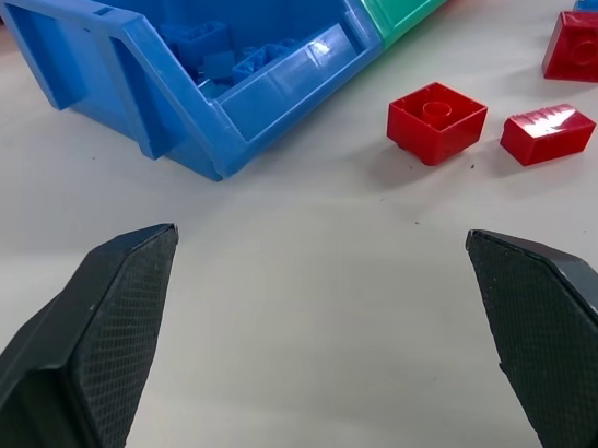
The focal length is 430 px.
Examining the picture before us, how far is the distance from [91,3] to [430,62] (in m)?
0.196

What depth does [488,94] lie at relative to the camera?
0.800ft

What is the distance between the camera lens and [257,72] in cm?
18.9

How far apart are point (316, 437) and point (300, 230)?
8.6 centimetres

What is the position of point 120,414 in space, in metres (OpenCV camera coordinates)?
(-0.029, 0.031, 0.071)

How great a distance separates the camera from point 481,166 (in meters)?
0.204

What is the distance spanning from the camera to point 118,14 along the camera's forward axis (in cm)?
16.7

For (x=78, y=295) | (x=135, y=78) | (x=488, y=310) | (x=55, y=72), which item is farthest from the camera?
(x=55, y=72)

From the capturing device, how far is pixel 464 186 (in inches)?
7.73

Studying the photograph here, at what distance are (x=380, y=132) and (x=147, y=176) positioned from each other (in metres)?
0.124

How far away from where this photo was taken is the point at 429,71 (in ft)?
0.871

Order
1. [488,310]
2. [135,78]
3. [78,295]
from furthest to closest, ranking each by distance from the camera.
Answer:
[135,78] → [488,310] → [78,295]

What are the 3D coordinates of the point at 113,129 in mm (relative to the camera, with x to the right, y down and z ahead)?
(-110, -56, 251)

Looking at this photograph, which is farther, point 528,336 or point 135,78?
point 135,78

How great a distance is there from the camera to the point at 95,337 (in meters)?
0.062

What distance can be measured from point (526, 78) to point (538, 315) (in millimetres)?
222

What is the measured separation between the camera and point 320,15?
0.234m

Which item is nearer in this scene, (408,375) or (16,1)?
(408,375)

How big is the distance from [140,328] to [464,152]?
181 mm

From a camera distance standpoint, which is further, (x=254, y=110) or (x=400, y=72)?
(x=400, y=72)

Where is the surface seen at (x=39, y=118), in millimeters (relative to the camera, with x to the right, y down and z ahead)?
(-172, -70, 279)

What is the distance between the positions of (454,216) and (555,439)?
4.78 inches

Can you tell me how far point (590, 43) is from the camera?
23.1cm
